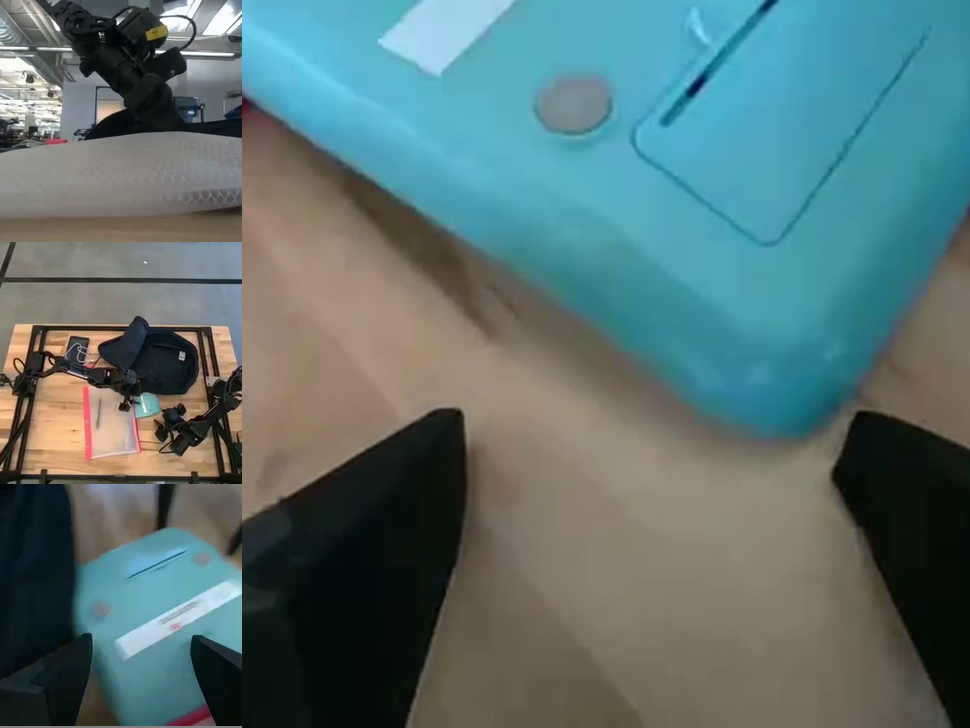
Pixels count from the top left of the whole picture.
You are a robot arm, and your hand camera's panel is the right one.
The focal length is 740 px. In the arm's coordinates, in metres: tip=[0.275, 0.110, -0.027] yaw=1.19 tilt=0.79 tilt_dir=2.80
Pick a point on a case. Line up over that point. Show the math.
Case: pixel (623, 116)
Where the gripper would land: (666, 444)
Error right in the picture ≈ -0.006 m
Error up in the picture ≈ 0.042 m
Picture right, in the arm's axes = (cos(yaw), sin(yaw)) = (cos(1.19), sin(1.19)) = (0.372, 0.928)
Picture up, in the arm's axes = (-sin(yaw), cos(yaw)) = (-0.928, 0.372)
Move = error right · picture right + error up · picture up = -0.006 · (0.372, 0.928) + 0.042 · (-0.928, 0.372) = (-0.041, 0.010) m
Goal = tip + move = (0.275, 0.110) + (-0.041, 0.010) = (0.234, 0.120) m
Distance to move = √((-0.041)² + 0.010²) = 0.042 m
Lined up before moving (within 0.02 m)? 0.042 ≥ 0.02, so no
